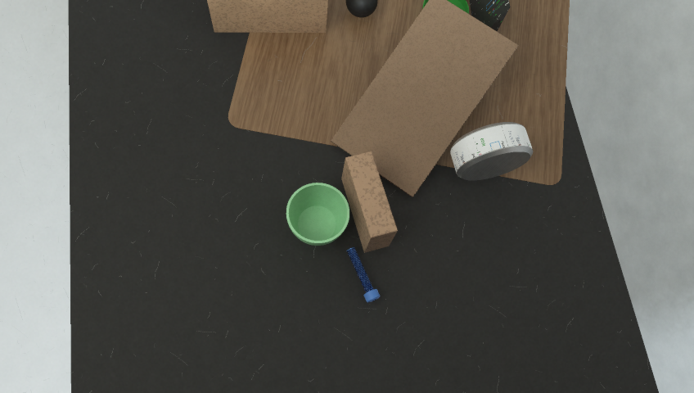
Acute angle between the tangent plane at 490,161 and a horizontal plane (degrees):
90
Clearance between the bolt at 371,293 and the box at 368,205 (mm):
8
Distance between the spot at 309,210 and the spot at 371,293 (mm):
114
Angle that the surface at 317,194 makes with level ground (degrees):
77
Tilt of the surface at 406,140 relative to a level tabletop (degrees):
18
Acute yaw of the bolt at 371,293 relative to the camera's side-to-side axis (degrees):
66
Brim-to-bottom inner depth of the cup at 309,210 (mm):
41
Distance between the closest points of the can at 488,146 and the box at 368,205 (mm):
90
